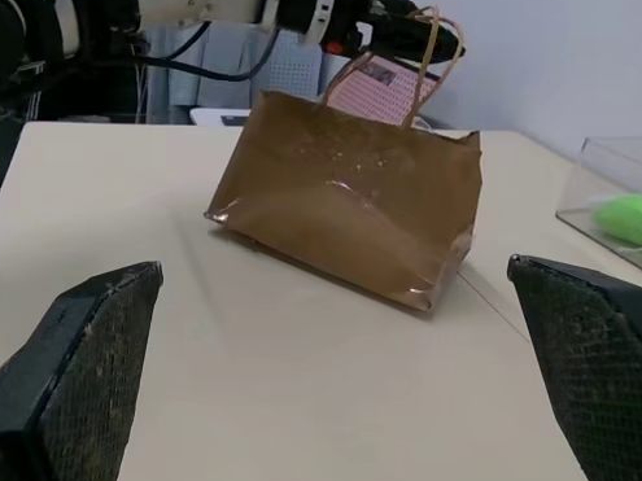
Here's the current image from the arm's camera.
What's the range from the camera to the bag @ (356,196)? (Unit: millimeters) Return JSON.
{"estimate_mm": 394}
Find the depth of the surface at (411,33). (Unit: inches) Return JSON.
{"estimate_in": 13.9}
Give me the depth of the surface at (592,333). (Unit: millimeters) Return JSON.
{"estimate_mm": 79}
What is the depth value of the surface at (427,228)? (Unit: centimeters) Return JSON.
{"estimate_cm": 37.7}
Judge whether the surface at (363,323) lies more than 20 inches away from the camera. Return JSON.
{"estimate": false}
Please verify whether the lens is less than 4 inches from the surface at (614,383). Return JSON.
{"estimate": true}
